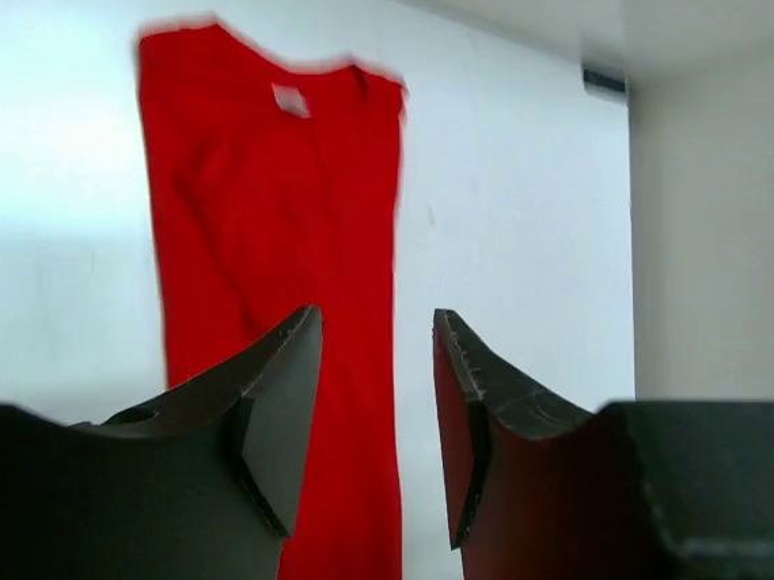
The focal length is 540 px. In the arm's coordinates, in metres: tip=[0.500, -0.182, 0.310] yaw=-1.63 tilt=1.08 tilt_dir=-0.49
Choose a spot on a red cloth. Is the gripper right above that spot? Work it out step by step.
Red cloth: at (273, 200)
Spot straight below the gripper: (137, 296)
Offset right in the image ≈ 0.101 m
Offset up in the image ≈ 0.077 m
Image right, in the arm's axes = (cos(yaw), sin(yaw)) = (cos(-1.63), sin(-1.63)) = (-0.059, -0.998)
Image up, in the arm's axes = (-sin(yaw), cos(yaw)) = (0.998, -0.059)
Move = offset right × image right + offset up × image up = 0.101 × (-0.059, -0.998) + 0.077 × (0.998, -0.059) = (0.071, -0.105) m
Target = tip + move = (0.500, -0.182) + (0.071, -0.105) = (0.571, -0.287) m
Distance to move = √(0.071² + (-0.105)²) = 0.127 m
Lined up (within 0.02 m)? 0.127 ≥ 0.02, so no
